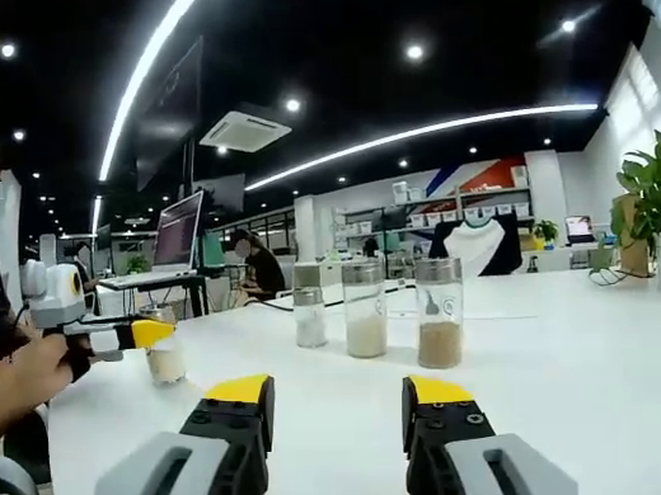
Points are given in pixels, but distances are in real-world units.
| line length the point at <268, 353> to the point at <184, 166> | 0.80 meters. |
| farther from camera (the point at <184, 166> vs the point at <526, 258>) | The point at <526, 258>. |
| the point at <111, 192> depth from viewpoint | 4.12 meters. |
